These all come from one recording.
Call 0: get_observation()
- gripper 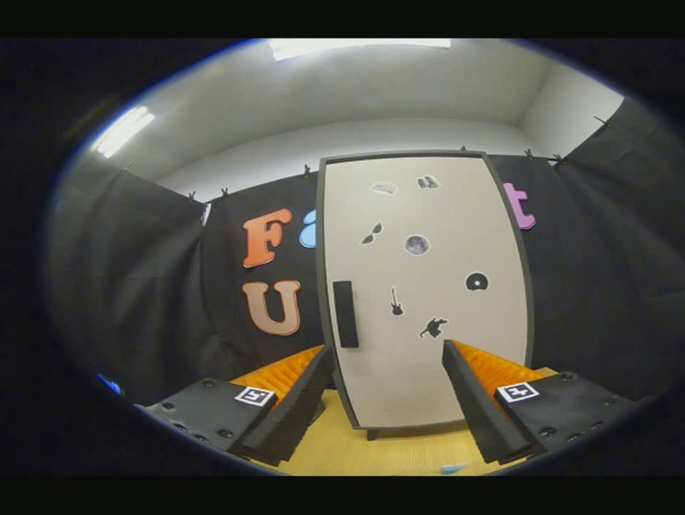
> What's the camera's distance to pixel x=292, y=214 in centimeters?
106.5 centimetres
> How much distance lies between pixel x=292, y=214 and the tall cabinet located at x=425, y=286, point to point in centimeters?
82.5 centimetres
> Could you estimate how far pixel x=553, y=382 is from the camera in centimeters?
5.1 centimetres
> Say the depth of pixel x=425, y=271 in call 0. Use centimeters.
39.8 centimetres
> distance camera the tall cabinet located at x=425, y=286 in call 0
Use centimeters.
39.3 centimetres
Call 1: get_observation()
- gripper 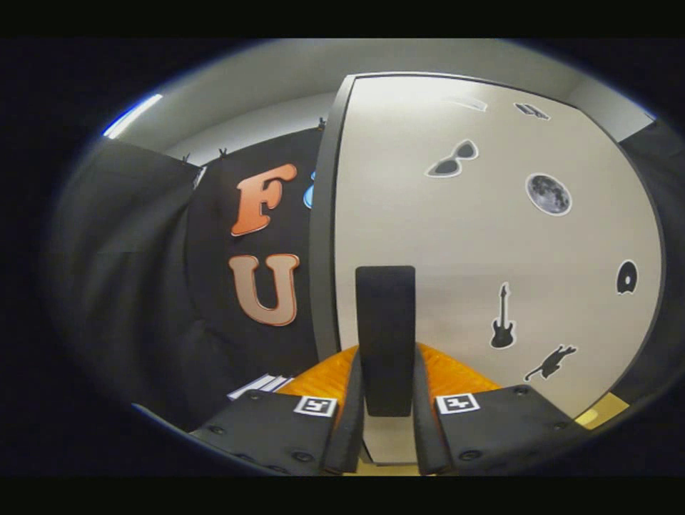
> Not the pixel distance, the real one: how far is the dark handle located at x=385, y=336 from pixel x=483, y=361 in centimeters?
10.0 centimetres
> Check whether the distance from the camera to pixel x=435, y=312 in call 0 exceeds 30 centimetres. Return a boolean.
true
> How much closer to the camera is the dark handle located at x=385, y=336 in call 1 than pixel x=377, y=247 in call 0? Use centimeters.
31.4 centimetres
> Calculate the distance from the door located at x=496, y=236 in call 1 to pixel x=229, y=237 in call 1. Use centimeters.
84.3 centimetres
